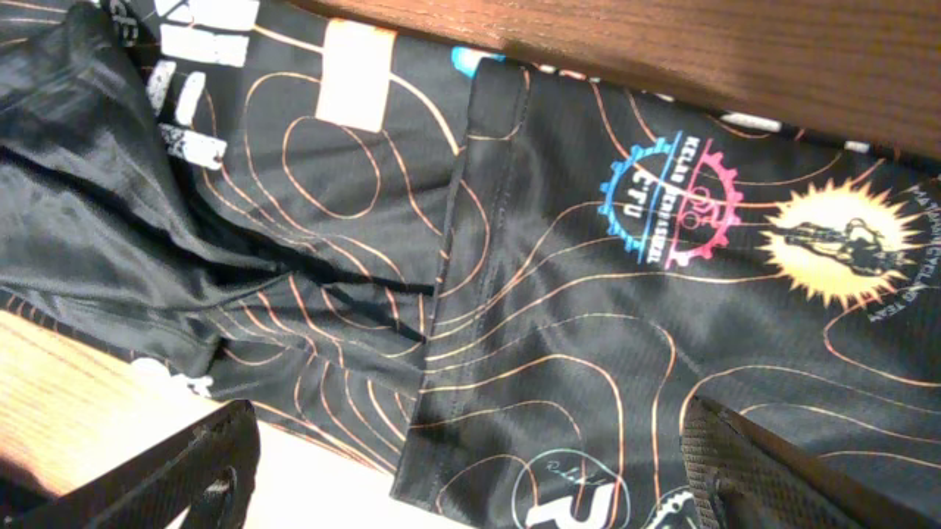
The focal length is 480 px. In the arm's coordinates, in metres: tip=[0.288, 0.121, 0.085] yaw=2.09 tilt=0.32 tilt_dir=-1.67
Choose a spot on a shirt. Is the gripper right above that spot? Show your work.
Shirt: at (590, 294)
Spot straight below the gripper: (526, 305)
Error right in the image ≈ 0.022 m
Error up in the image ≈ 0.007 m
Image right, in the arm's axes = (cos(yaw), sin(yaw)) = (cos(2.09), sin(2.09)) = (-0.496, 0.868)
Image up, in the arm's axes = (-sin(yaw), cos(yaw)) = (-0.868, -0.496)
Move = error right × image right + error up × image up = 0.022 × (-0.496, 0.868) + 0.007 × (-0.868, -0.496) = (-0.017, 0.016) m
Target = tip + move = (0.288, 0.121) + (-0.017, 0.016) = (0.271, 0.137) m
Distance to move = √((-0.017)² + 0.016²) = 0.023 m
Lined up (within 0.02 m)? 0.023 ≥ 0.02, so no
